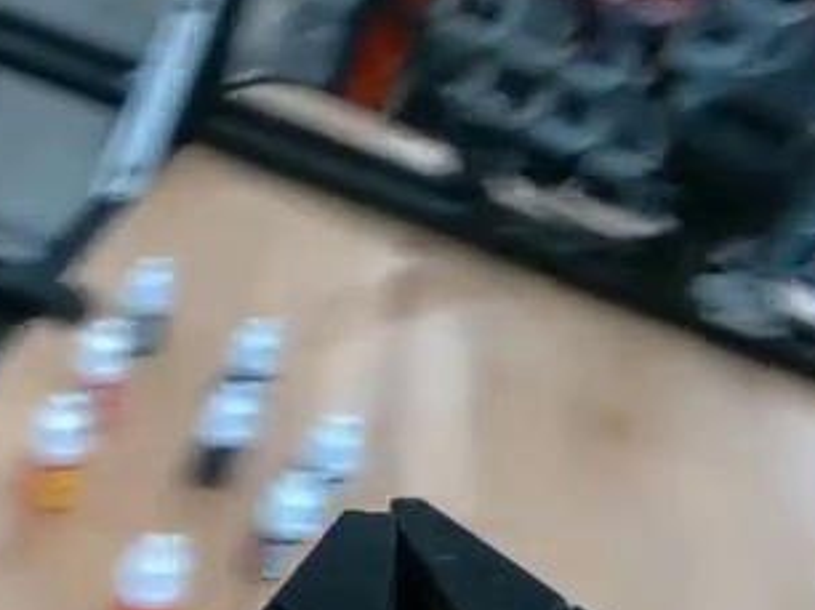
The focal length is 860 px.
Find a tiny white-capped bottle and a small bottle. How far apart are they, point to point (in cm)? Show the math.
Tiny white-capped bottle: at (150, 283), depth: about 38.9 cm
Small bottle: at (155, 568), depth: about 26.8 cm
Difference across the image: about 10.5 cm
Depth difference = 38.9 - 26.8 = 12.1 cm
Total distance = sqrt(difference across the image^2 + depth difference^2) = sqrt(10.5^2 + 12.1^2) = 16.0 cm
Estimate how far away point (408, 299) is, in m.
0.529
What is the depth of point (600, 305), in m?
0.613
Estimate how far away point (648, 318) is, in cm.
61.7
